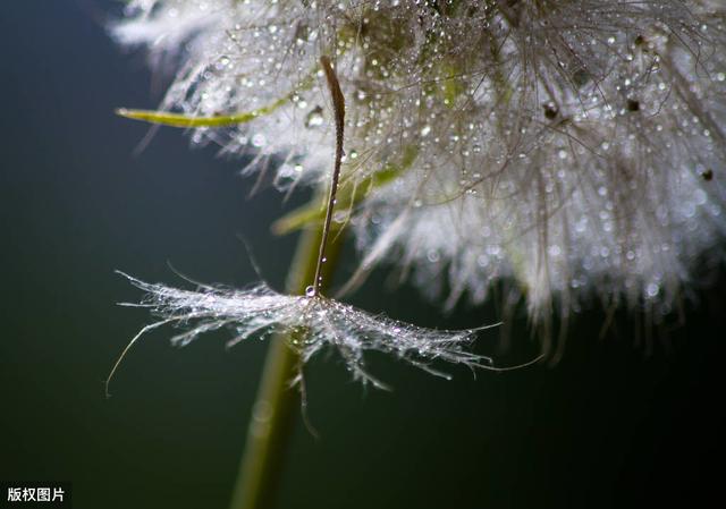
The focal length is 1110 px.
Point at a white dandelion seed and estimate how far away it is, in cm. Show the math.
Position in the image: (307, 308)
Edge pixels: (124, 274), (535, 359)
Apparent size = √((535 - 124)² + (359 - 274)²) = 420 px
Actual size ≈ 2.1 cm
Distance = focal length × actual size / apparent size = 1110 × 2.1 / 420 = 5.5 cm
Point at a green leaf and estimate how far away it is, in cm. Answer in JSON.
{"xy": [197, 120], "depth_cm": 5.8}
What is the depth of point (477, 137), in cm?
6.1
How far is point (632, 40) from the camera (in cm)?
6.0
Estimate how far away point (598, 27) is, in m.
0.059
